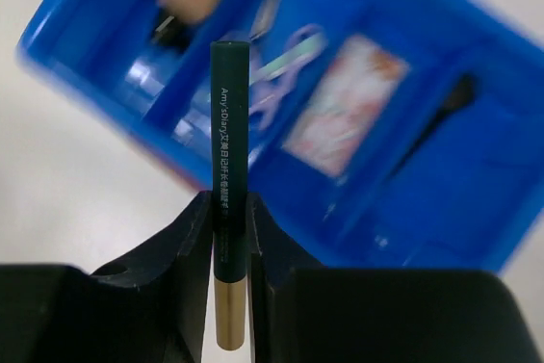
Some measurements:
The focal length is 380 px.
width of the dark pencil at (228,55)? Roughly is fine. Don't use digits.
Answer:
Twelve millimetres.
Could you figure out which of the dark pencil at (228,55) and the blue tray at (459,206) is farther away?
Answer:
The blue tray.
In three-dimensional space, how far apart are the dark pencil at (228,55) and the blue tray at (459,206)? Roughly is fine. Don't use digits.
Answer:
Two hundred seventy millimetres.
